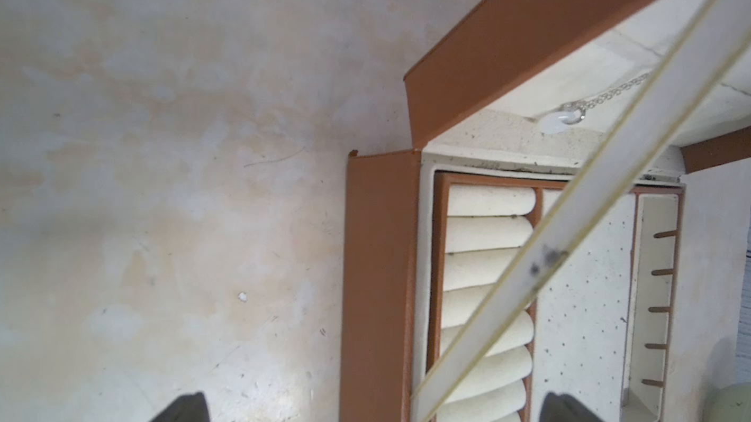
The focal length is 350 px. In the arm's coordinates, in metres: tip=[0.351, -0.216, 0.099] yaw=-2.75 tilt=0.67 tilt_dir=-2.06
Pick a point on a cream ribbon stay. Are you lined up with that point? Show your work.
Cream ribbon stay: at (531, 263)
Going straight down, the gripper lands at: (271, 307)
Gap right in the image ≈ 0.036 m
Gap up in the image ≈ 0.036 m
Image right, in the arm's axes = (cos(yaw), sin(yaw)) = (cos(-2.75), sin(-2.75)) = (-0.924, -0.382)
Image up, in the arm's axes = (-sin(yaw), cos(yaw)) = (0.382, -0.924)
Move = gap right × image right + gap up × image up = 0.036 × (-0.924, -0.382) + 0.036 × (0.382, -0.924) = (-0.020, -0.047) m
Goal = tip + move = (0.351, -0.216) + (-0.020, -0.047) = (0.331, -0.263) m
Distance to move = √((-0.020)² + (-0.047)²) = 0.051 m
Lined up (within 0.02 m)? 0.051 ≥ 0.02, so no
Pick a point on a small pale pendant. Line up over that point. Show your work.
Small pale pendant: at (564, 119)
Going straight down, the gripper lands at: (271, 307)
Gap right in the image ≈ 0.104 m
Gap up in the image ≈ 0.079 m
Image right, in the arm's axes = (cos(yaw), sin(yaw)) = (cos(-2.75), sin(-2.75)) = (-0.924, -0.382)
Image up, in the arm's axes = (-sin(yaw), cos(yaw)) = (0.382, -0.924)
Move = gap right × image right + gap up × image up = 0.104 × (-0.924, -0.382) + 0.079 × (0.382, -0.924) = (-0.066, -0.113) m
Goal = tip + move = (0.351, -0.216) + (-0.066, -0.113) = (0.285, -0.329) m
Distance to move = √((-0.066)² + (-0.113)²) = 0.131 m
Lined up already (within 0.02 m)? 0.131 ≥ 0.02, so no
